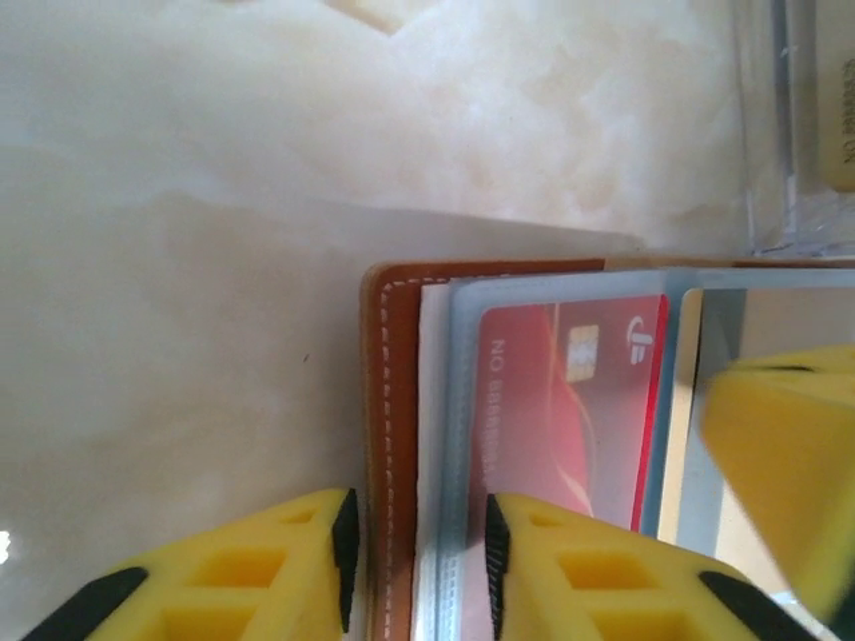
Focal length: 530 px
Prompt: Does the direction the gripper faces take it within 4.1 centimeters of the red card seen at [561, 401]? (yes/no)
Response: yes

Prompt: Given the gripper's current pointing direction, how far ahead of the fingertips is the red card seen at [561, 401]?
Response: 1.5 centimeters

